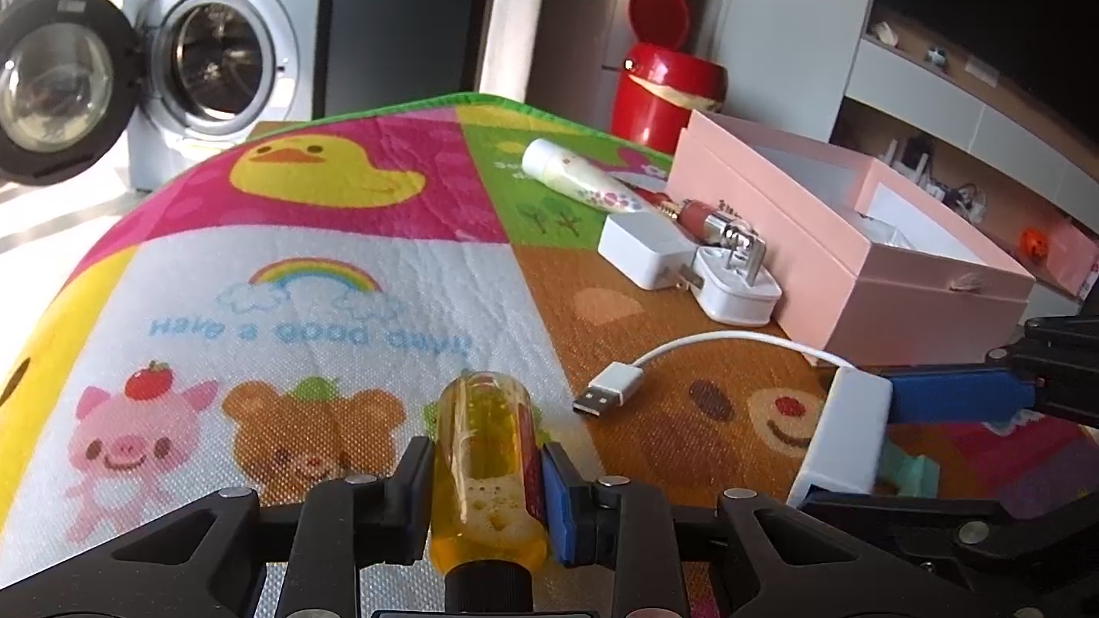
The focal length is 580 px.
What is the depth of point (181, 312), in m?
0.203
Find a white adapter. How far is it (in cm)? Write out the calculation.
Pixel: (641, 243)
Endpoints: (610, 215), (680, 276)
Size in pixels = sqrt((680 - 610)^2 + (276 - 215)^2) = 93 px
True size: about 4.7 cm
Distance from the camera = focal length * true size / size in pixels = 580 * 4.7 / 93 = 29.3 cm
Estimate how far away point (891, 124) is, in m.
1.653
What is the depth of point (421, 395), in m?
0.192
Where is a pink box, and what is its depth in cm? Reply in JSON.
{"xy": [942, 296], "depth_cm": 22.8}
